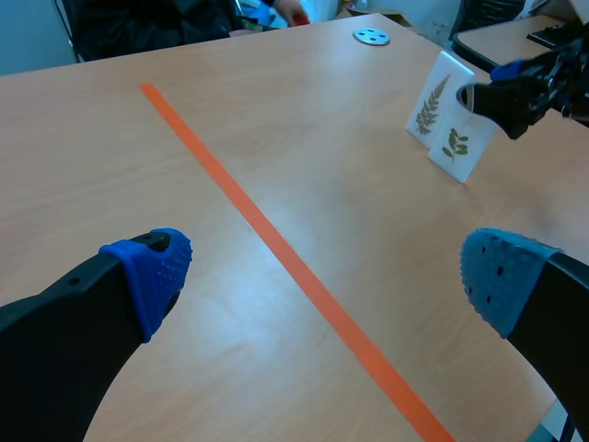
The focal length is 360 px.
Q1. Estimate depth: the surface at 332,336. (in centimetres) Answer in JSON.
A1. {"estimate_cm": 30.2}

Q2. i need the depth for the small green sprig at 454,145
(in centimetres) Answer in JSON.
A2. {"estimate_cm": 43.3}

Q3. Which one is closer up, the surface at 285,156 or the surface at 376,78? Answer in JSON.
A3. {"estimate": "surface at 285,156"}

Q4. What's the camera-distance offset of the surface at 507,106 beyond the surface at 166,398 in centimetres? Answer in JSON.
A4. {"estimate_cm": 9.5}

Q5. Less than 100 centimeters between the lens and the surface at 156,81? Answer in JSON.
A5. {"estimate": true}

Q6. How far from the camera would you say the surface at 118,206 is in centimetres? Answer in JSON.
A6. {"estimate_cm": 35.7}

